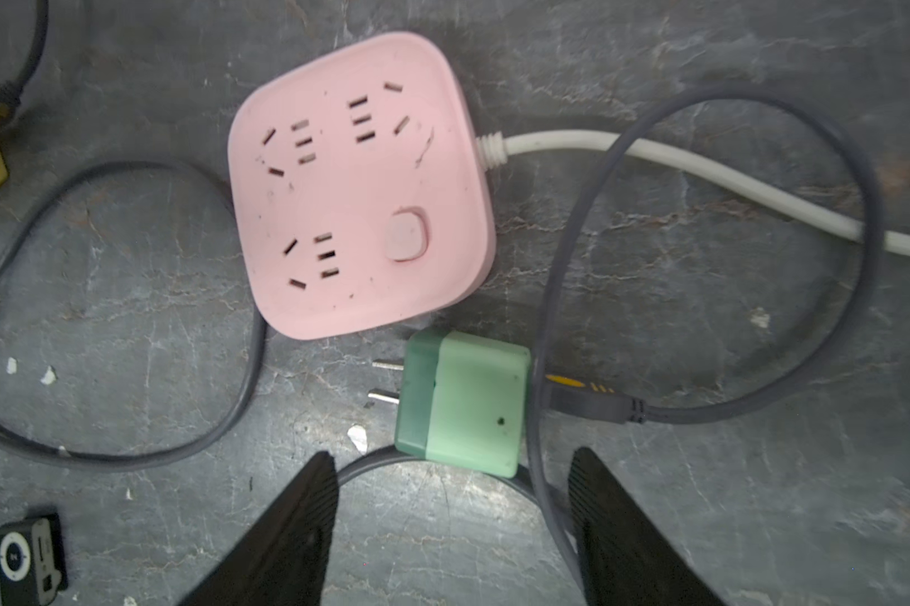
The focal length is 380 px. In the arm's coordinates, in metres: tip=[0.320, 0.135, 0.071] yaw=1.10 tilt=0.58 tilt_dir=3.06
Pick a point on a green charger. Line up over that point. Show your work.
Green charger: at (461, 408)
Spot straight below the gripper: (472, 429)
Offset right in the image: about -0.003 m
Offset up in the image: about 0.006 m
Image right, in the arm's axes = (cos(yaw), sin(yaw)) = (cos(1.10), sin(1.10)) = (0.454, 0.891)
Image up, in the arm's axes = (-sin(yaw), cos(yaw)) = (-0.891, 0.454)
Move = offset right * image right + offset up * image up = -0.003 * (0.454, 0.891) + 0.006 * (-0.891, 0.454) = (-0.007, 0.000) m
Target = tip + move = (0.320, 0.135) + (-0.007, 0.000) = (0.313, 0.135) m
Length of the move = sqrt((-0.007)^2 + 0.000^2) = 0.007 m
Lined up before moving (within 0.02 m)? 0.007 < 0.02, so yes
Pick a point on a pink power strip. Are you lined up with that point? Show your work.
Pink power strip: at (360, 185)
Spot straight below the gripper: (472, 429)
Offset right in the image: about -0.039 m
Offset up in the image: about 0.078 m
Image right, in the arm's axes = (cos(yaw), sin(yaw)) = (cos(1.10), sin(1.10)) = (0.454, 0.891)
Image up, in the arm's axes = (-sin(yaw), cos(yaw)) = (-0.891, 0.454)
Move = offset right * image right + offset up * image up = -0.039 * (0.454, 0.891) + 0.078 * (-0.891, 0.454) = (-0.087, 0.001) m
Target = tip + move = (0.320, 0.135) + (-0.087, 0.001) = (0.233, 0.136) m
Length of the move = sqrt((-0.087)^2 + 0.001^2) = 0.087 m
Lined up (within 0.02 m)? 0.087 >= 0.02, so no
